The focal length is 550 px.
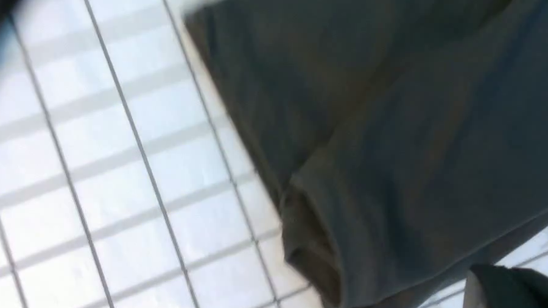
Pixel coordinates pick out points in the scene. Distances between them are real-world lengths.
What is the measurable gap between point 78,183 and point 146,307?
0.089 metres

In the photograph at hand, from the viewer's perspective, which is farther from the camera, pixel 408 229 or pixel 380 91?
pixel 380 91

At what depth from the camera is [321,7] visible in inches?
14.62

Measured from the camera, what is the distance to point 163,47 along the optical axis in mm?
372

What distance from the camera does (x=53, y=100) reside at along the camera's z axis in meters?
0.363

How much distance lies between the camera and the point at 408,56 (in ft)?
1.229

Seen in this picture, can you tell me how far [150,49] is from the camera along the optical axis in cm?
37.1

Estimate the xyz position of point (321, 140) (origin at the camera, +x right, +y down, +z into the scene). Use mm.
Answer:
(31, -9, 359)

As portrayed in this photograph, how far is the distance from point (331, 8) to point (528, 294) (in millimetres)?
308

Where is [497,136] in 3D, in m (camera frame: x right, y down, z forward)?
(0.136, -0.011, 0.330)

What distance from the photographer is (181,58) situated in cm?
37.1

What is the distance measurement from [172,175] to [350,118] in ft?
0.399

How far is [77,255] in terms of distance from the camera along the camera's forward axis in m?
0.349

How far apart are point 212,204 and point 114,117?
0.085 metres

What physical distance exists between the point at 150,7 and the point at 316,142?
0.143 meters

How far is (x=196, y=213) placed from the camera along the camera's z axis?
357 millimetres

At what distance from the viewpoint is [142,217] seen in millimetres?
355

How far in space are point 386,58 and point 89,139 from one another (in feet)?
0.666

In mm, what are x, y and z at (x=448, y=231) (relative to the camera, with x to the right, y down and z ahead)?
(103, 45, 320)
